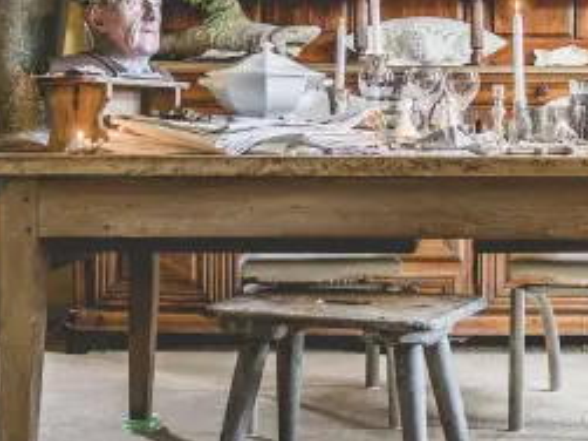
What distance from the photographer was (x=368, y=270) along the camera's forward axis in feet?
10.3

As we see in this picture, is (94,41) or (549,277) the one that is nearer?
(94,41)

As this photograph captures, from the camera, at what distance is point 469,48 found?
4604 mm

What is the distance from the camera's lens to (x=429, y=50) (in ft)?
15.2

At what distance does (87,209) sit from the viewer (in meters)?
2.17

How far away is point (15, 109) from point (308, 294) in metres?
0.79

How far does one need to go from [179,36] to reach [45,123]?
2031mm

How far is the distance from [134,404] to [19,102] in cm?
113

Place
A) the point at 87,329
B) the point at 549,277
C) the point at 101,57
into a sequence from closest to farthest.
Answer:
1. the point at 101,57
2. the point at 549,277
3. the point at 87,329

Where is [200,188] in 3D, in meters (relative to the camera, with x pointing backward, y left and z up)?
(-2.13, 0.18, 0.06)

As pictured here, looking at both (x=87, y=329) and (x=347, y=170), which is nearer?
(x=347, y=170)

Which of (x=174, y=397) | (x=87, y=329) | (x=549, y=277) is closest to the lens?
(x=549, y=277)

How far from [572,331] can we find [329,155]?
2.42 meters

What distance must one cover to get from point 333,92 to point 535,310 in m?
1.89

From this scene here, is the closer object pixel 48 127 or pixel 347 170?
pixel 347 170

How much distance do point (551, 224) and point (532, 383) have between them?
1.81 metres

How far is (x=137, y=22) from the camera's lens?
8.00ft

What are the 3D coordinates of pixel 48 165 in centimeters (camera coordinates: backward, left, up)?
(-212, 46, 10)

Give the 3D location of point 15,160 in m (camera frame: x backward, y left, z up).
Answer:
(-2.12, 0.52, 0.11)

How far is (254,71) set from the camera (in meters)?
2.40

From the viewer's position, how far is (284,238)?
2.12 m

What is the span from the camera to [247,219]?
2.12m

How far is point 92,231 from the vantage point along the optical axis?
2.16 meters
